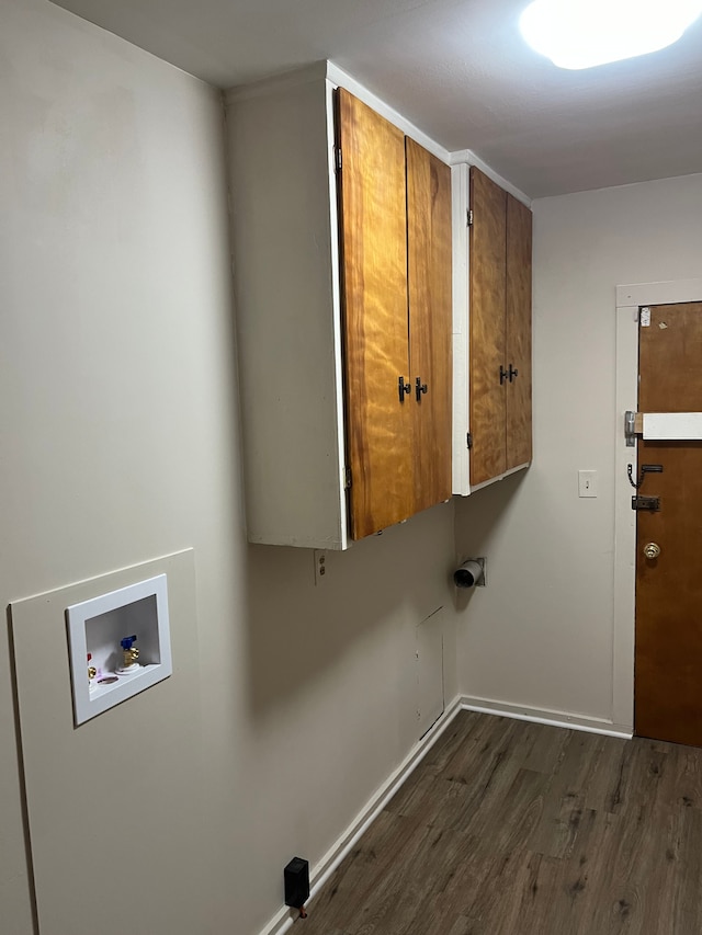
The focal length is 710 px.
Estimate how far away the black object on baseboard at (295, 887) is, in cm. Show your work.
Edges: (299, 857), (299, 917)
Physical size: about 17.7 cm
Size in pixels = 917 - 857 = 60 px
Distance from the camera = focal length * physical size / size in pixels = 710 * 17.7 / 60 = 209.4 cm
